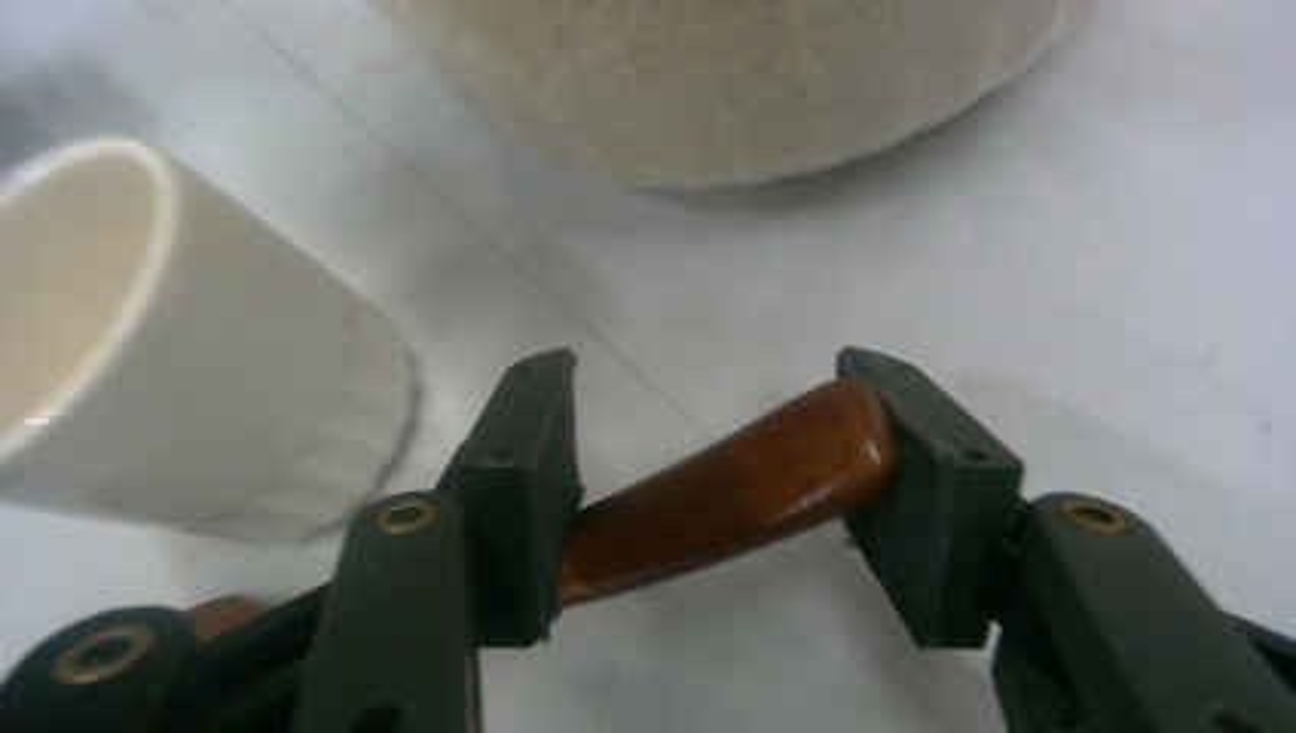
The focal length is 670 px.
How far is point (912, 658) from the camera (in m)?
0.108
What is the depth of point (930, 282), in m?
0.131
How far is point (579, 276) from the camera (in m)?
0.160
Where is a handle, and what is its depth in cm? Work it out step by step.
Location: (808, 462)
Edge pixels: (697, 454), (745, 550)
Apparent size = √((745 − 697)² + (550 − 454)²) = 107 px
True size ≈ 1.4 cm
Depth = focal length × true size ÷ apparent size = 670 × 1.4 ÷ 107 = 8.8 cm
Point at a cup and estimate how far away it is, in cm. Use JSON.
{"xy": [209, 386], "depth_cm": 10.7}
